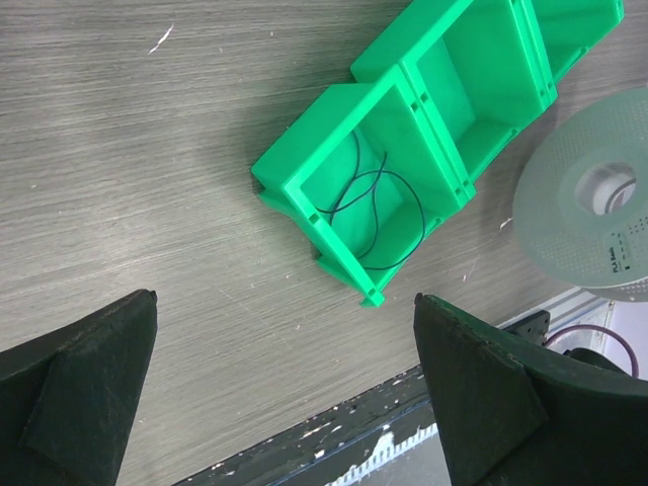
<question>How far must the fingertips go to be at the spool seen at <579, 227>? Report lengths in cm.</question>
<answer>41.0 cm.</answer>
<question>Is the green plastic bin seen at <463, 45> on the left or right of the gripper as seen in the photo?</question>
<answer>Right.</answer>
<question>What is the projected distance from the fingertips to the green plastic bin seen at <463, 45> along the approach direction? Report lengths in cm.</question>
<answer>30.8 cm.</answer>
